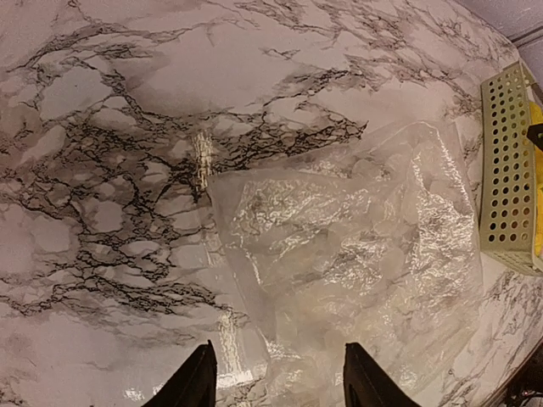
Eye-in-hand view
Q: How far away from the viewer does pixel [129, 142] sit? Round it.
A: 18 cm
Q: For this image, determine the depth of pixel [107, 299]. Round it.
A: 16 cm
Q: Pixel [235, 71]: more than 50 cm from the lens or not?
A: no
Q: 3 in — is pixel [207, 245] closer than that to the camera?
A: no
